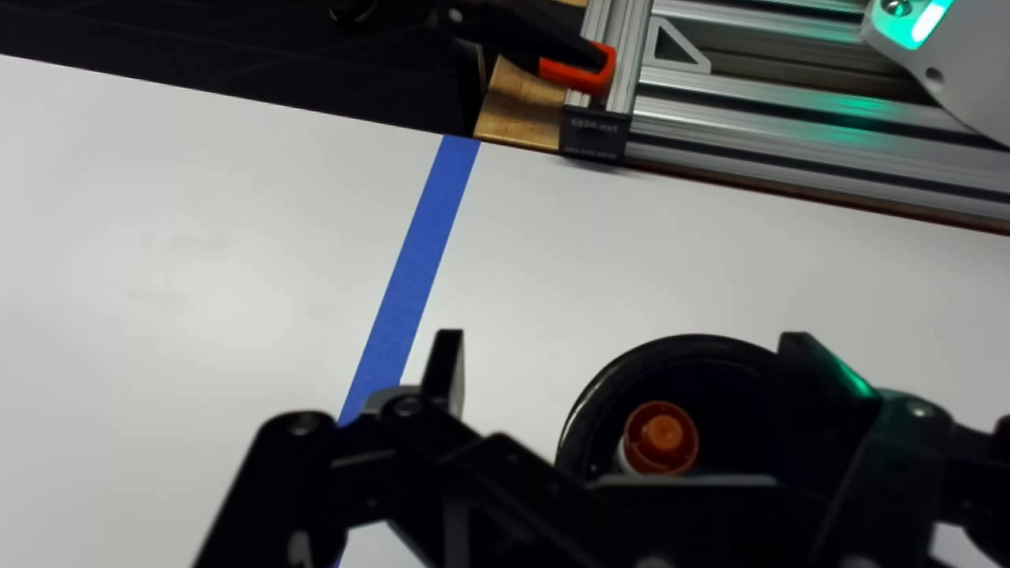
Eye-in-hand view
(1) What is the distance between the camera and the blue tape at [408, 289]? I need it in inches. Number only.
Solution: 12.3
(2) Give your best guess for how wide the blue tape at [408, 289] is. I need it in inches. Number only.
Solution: 0.9
